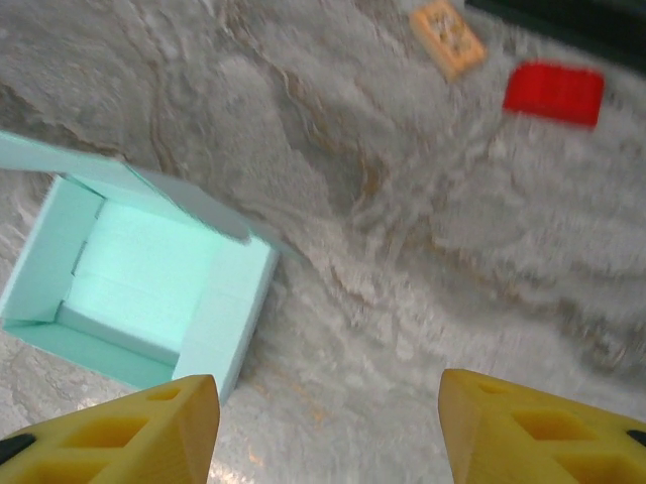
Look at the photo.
- How far does the arm still need to advance before the fingertips are even with the small wooden block at pixel 438,25, in cm? Round it.
- 26 centimetres.
- In 3D, how far are the fingertips from the paper box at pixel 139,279, in cm? Round it.
- 23 centimetres.
- Tell me whether the small wooden block at pixel 438,25 is above or below the gripper axis in the wrist view, and how far. (in cm) Round it.
- Up: 9 centimetres.
- How far is the small wooden block at pixel 438,25 laterally from where the fingertips are, in cm? Round it.
- Right: 8 centimetres.
